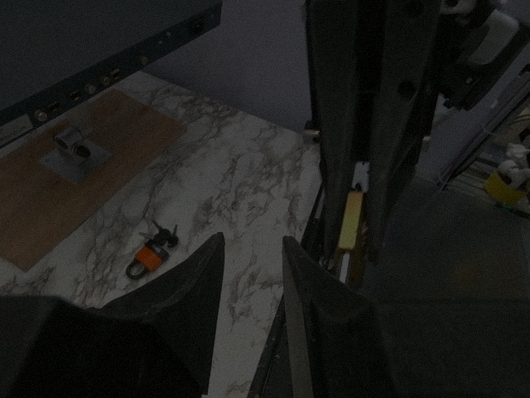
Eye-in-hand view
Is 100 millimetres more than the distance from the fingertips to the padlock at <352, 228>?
Yes
